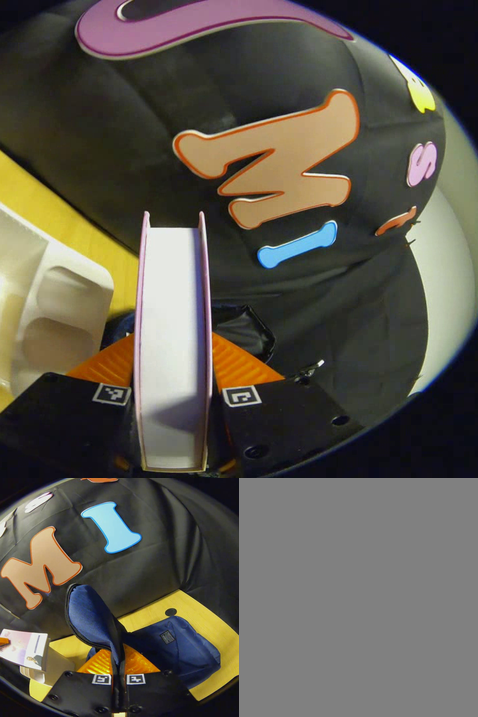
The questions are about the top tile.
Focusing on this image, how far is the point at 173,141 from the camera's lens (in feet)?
0.851

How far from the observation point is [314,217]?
50.3cm

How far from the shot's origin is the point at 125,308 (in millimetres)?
468

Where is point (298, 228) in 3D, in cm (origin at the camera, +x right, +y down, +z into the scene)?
(16.0, -3.0, 54.4)

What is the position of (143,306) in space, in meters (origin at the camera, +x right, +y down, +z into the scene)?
(-0.048, 0.041, 0.097)

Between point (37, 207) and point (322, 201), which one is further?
point (322, 201)

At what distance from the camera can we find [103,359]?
77 millimetres

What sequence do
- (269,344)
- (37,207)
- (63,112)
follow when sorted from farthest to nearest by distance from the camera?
1. (269,344)
2. (37,207)
3. (63,112)

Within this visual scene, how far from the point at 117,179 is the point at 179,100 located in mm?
189

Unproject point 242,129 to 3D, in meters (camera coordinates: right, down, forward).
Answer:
(0.014, -0.164, 0.251)

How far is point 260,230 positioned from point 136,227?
0.962 feet

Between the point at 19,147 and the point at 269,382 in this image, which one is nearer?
the point at 269,382

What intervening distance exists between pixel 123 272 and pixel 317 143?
566 mm

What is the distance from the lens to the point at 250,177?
1.109 ft

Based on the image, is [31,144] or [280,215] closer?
[31,144]

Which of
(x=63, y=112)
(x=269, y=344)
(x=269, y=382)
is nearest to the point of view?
(x=269, y=382)

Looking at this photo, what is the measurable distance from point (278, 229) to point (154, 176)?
13.00 inches

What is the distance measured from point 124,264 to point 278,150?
19.62 inches

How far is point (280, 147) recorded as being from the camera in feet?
0.948

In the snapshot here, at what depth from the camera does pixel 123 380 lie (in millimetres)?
65

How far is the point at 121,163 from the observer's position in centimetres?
27.8

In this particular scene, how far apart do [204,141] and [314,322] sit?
3.310 feet

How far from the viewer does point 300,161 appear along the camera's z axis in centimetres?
32.1
